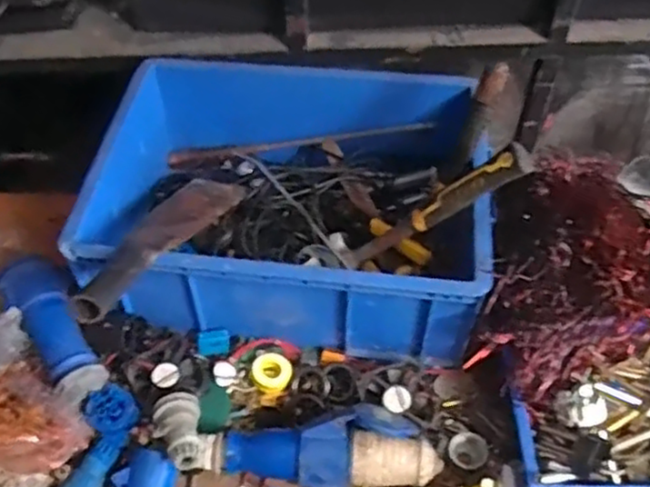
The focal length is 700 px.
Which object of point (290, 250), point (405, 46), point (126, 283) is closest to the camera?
point (126, 283)

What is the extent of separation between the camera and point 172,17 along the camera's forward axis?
1.032 meters

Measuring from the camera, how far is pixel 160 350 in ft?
2.794

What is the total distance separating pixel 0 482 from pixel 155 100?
0.527 metres

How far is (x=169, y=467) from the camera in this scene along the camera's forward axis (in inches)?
30.49

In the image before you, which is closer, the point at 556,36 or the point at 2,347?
the point at 2,347

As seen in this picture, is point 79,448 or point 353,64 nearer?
point 79,448

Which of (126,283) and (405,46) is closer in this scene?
(126,283)

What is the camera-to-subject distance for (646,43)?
3.368ft

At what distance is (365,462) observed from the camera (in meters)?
0.746

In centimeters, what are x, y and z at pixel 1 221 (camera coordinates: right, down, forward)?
(-47.9, -3.3, 101.8)

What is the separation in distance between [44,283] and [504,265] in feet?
1.786

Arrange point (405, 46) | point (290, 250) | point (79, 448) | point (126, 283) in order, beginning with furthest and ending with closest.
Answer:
point (405, 46), point (290, 250), point (79, 448), point (126, 283)

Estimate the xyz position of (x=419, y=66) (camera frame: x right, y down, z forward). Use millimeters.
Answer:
(137, -257, 1018)

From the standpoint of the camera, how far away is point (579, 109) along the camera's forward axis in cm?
141.3

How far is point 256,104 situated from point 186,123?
0.113m

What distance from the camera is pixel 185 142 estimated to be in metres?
1.077

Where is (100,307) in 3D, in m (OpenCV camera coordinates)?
(-0.210, 0.060, 0.645)

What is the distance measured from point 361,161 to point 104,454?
0.522m

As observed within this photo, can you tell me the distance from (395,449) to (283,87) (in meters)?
0.547

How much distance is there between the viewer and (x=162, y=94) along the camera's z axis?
3.289 feet

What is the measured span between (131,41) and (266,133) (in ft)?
0.794

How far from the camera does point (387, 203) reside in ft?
3.302
